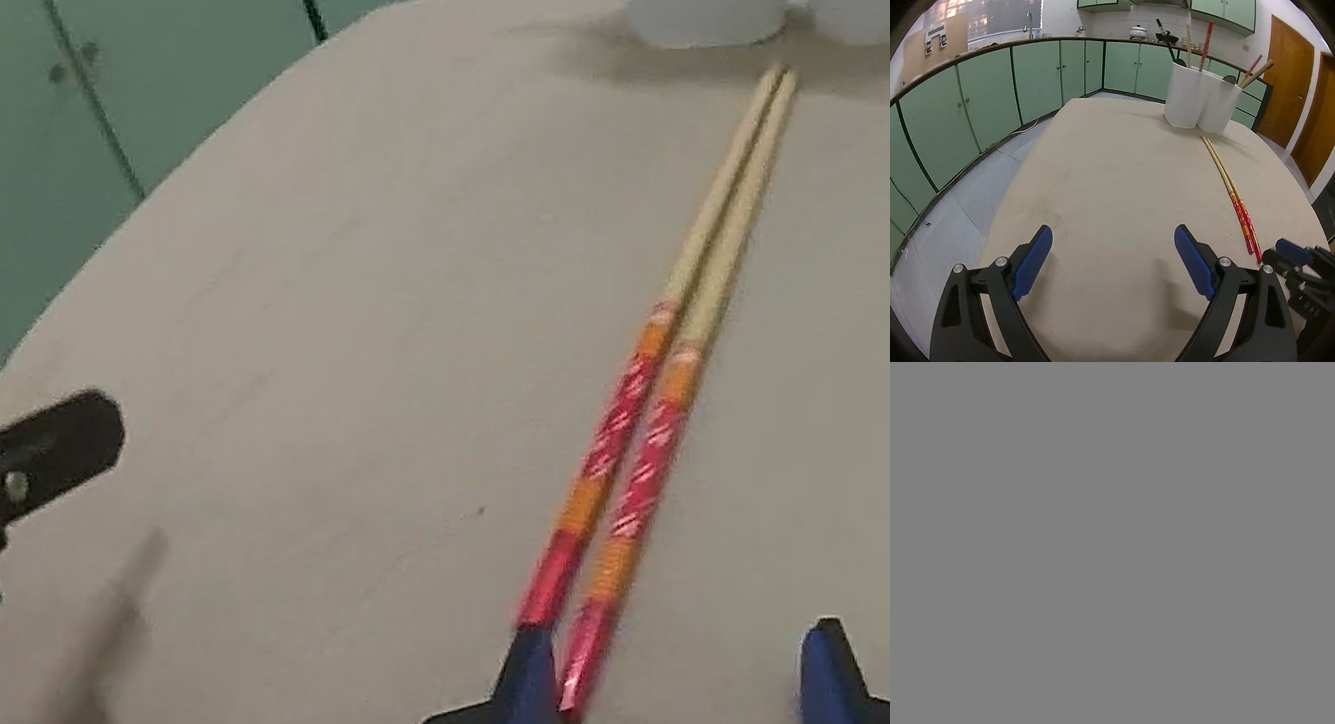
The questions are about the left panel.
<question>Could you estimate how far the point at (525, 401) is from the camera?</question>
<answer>185 mm</answer>
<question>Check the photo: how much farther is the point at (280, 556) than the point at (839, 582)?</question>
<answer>53 mm</answer>
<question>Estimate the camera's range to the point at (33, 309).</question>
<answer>1264 mm</answer>
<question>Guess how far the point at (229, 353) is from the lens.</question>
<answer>248 mm</answer>
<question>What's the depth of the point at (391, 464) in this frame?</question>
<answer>186 mm</answer>
